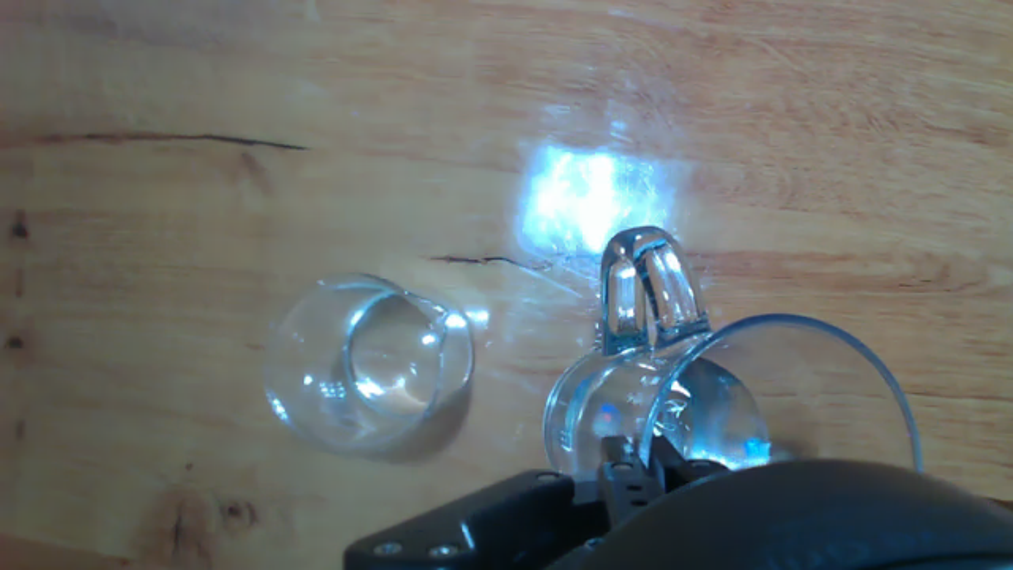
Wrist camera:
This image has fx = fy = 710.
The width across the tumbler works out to 134 mm.
